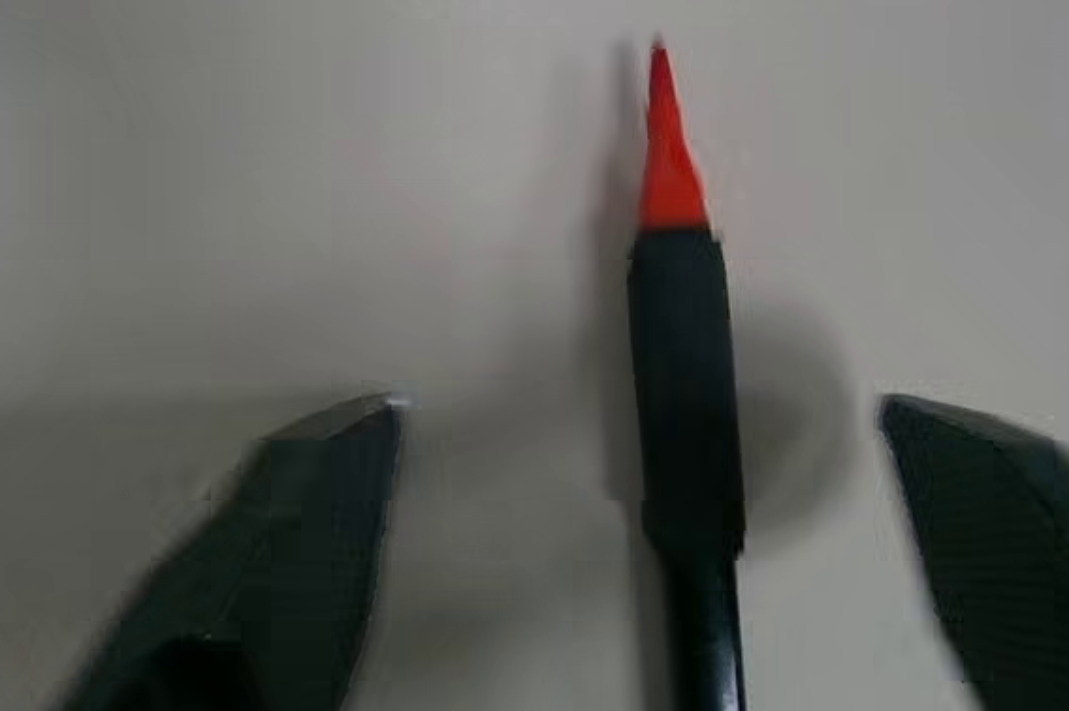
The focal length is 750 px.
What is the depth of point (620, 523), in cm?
11.2
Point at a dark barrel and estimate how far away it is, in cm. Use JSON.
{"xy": [686, 409], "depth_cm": 10.5}
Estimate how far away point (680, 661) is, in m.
0.105
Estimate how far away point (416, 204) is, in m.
0.117
